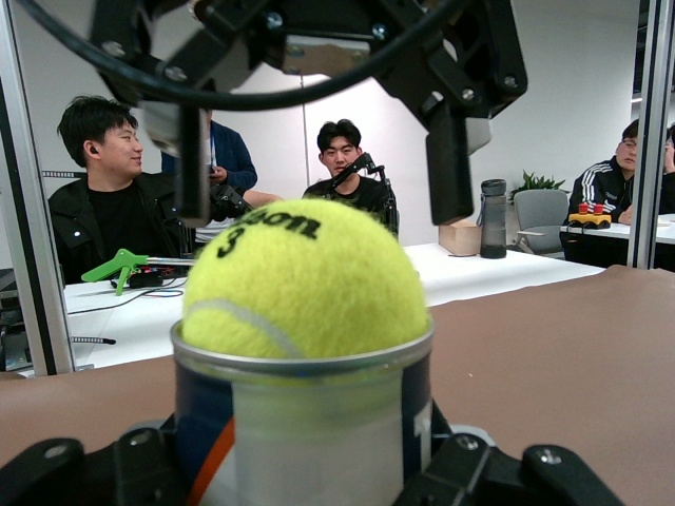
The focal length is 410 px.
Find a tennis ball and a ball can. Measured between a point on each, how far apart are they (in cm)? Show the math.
Tennis ball: at (304, 276), depth ≈ 8.8 cm
Ball can: at (307, 423), depth ≈ 8.5 cm
Difference in the image plane ≈ 3.0 cm
Depth difference = 8.8 − 8.5 = 0.3 cm
Straight-line distance = √(difference in the image plane² + depth difference²) = √(3.0² + 0.3²) = 3.0 cm
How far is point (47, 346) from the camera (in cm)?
52.6
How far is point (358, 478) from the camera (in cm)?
8.9
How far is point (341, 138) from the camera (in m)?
1.640
